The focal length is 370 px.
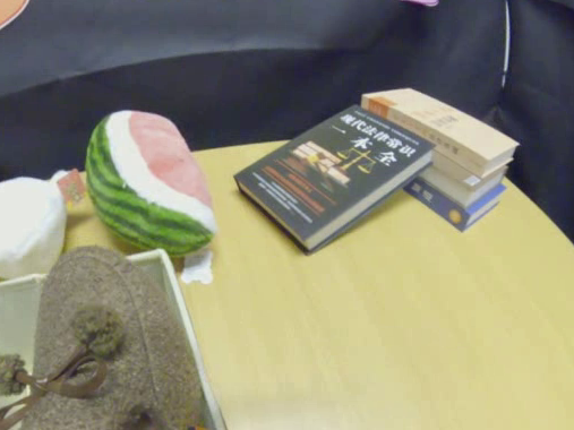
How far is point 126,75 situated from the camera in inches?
23.50

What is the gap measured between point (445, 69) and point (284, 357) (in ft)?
3.188

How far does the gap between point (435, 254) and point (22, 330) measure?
517 millimetres

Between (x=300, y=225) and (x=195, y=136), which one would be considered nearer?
(x=300, y=225)

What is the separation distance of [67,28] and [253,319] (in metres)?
0.646

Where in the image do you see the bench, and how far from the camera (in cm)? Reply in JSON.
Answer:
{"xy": [400, 355], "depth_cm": 34.9}

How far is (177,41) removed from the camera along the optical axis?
602 millimetres

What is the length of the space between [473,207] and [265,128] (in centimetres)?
47.1

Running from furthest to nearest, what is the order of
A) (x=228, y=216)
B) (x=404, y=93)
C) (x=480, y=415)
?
(x=404, y=93)
(x=228, y=216)
(x=480, y=415)

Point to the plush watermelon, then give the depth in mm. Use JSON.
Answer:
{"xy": [151, 180], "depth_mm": 382}

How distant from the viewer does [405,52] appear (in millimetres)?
811

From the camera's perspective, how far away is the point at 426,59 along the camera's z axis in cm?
84.6

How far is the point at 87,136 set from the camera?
0.630m

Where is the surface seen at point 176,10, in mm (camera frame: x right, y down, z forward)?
(-171, -458, 567)

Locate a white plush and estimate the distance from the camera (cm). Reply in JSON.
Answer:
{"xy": [17, 226], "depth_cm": 33.5}

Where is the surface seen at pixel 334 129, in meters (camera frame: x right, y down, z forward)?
(0.083, -0.160, 0.581)

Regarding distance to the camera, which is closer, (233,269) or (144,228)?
(144,228)

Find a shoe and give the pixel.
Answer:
[105,355]

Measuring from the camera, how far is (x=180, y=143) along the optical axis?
0.478m

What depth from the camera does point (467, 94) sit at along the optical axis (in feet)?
3.186

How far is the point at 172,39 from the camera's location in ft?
1.958
